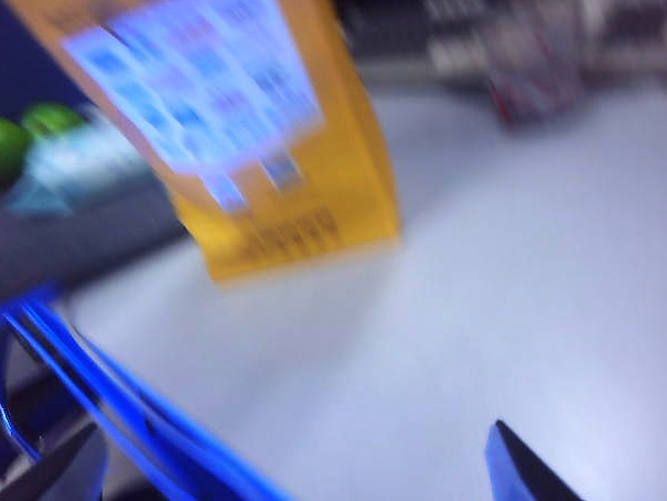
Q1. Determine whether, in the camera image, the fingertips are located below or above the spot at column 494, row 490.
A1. Above

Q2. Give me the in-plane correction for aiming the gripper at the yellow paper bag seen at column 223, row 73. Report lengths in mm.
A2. Left 62 mm / up 12 mm

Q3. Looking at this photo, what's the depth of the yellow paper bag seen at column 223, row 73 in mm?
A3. About 278 mm

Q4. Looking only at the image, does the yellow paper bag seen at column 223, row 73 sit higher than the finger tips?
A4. Yes

